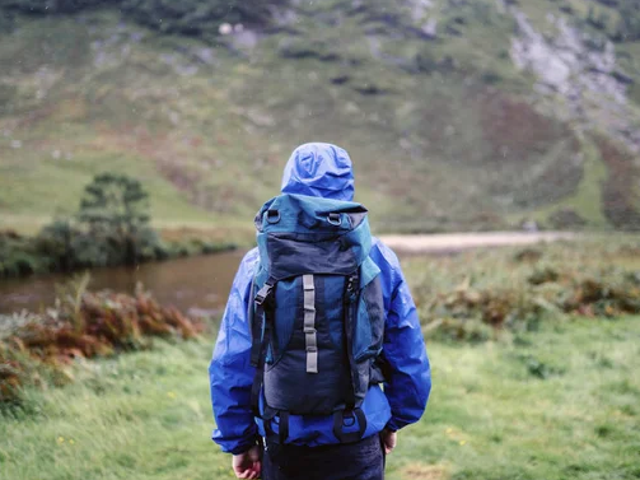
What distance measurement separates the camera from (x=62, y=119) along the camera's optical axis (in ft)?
185

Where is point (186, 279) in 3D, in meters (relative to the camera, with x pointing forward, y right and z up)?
(18.22, -4.72, -1.39)

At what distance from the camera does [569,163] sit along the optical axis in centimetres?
6594

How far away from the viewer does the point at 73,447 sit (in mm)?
4748

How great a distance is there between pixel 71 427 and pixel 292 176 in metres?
4.24

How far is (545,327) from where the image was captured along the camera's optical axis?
9.45 metres

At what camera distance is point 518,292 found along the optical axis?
1055 centimetres

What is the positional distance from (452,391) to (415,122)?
70171 millimetres

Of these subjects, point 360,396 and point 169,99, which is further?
point 169,99

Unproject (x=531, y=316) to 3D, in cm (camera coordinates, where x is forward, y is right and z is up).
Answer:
(974, 402, -145)

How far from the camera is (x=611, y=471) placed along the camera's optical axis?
426 centimetres

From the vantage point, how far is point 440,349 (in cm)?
829

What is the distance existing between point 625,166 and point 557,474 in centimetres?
7221

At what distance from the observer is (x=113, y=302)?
9436mm

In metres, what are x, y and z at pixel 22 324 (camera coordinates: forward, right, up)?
(7.75, -4.47, -1.26)

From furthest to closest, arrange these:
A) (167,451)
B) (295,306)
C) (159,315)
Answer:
1. (159,315)
2. (167,451)
3. (295,306)

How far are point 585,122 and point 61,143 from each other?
2768 inches

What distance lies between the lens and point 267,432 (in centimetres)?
226

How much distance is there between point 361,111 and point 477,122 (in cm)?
1740

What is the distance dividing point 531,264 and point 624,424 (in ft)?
42.8

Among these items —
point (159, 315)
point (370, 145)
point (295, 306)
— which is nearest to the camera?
point (295, 306)

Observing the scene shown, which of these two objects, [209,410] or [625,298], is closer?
[209,410]

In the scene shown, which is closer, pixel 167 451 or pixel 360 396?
pixel 360 396
